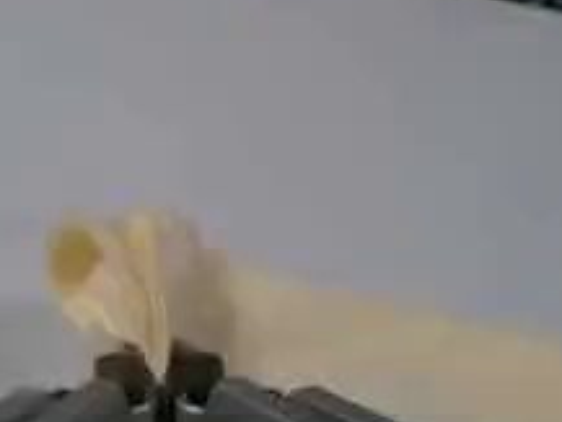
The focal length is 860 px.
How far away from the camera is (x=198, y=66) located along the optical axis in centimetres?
43.9

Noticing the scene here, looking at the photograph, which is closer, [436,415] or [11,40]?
[436,415]

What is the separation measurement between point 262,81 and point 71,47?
100 millimetres

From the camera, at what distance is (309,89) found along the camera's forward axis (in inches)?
17.75

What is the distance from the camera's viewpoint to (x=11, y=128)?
34.7cm

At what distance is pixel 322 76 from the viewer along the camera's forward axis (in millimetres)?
466

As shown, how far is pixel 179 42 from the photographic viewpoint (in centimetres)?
45.6

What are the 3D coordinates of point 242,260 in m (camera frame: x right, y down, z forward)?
(-0.016, 0.018, 0.322)

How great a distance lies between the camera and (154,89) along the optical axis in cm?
40.7

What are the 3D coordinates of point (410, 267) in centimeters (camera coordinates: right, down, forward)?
(4.8, 2.1, 34.9)

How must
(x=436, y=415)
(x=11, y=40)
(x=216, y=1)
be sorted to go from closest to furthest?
(x=436, y=415) < (x=11, y=40) < (x=216, y=1)

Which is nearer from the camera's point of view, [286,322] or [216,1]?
[286,322]

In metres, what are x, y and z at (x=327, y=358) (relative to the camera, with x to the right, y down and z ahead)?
(0.013, 0.047, 0.289)

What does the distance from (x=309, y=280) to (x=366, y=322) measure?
0.092 feet

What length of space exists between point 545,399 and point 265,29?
0.893 feet

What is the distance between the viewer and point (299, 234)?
0.345 metres

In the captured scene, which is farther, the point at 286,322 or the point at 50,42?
the point at 50,42

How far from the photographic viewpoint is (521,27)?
1.994 feet

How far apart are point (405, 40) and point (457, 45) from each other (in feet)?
0.116

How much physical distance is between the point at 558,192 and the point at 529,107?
88mm

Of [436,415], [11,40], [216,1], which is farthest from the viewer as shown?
[216,1]

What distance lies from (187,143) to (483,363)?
150mm

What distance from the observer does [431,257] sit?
1.182 ft
